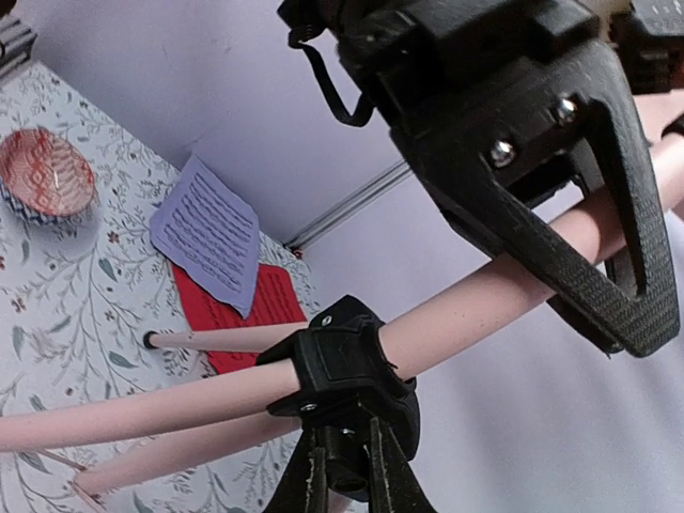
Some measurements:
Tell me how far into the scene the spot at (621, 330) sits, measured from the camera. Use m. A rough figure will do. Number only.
0.07
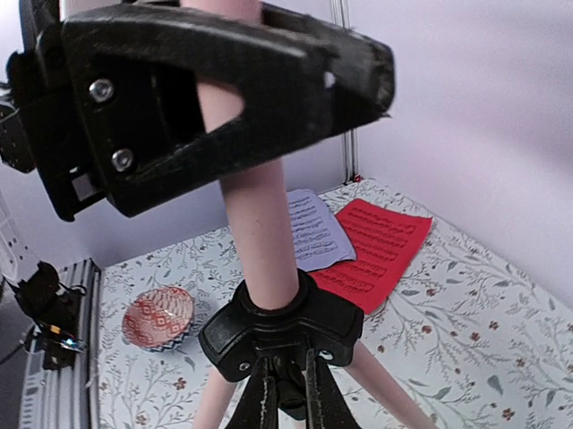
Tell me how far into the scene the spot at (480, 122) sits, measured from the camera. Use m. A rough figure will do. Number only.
0.44
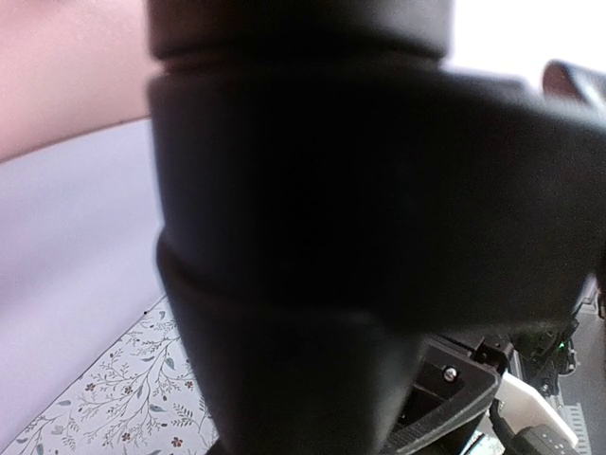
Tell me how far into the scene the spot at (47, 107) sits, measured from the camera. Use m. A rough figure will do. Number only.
0.35
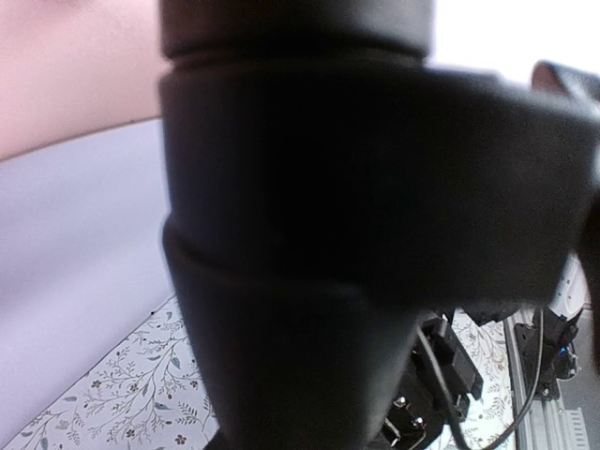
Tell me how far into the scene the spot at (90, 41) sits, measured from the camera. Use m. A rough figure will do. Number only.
0.38
